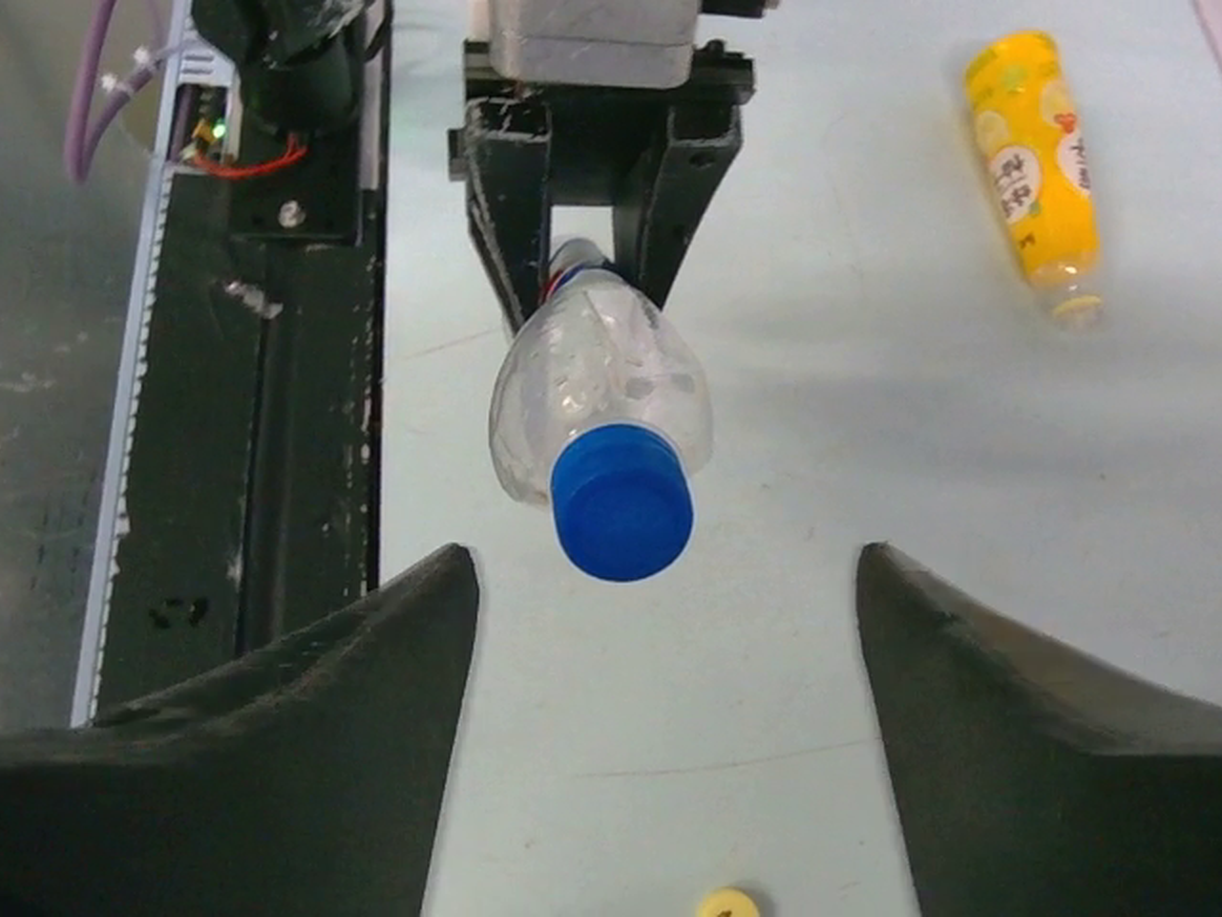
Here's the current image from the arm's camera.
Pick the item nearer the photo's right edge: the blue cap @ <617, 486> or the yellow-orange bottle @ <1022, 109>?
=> the yellow-orange bottle
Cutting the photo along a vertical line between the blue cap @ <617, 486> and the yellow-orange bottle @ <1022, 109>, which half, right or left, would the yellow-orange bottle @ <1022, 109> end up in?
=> right
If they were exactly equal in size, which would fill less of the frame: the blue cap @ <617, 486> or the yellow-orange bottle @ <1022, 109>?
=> the yellow-orange bottle
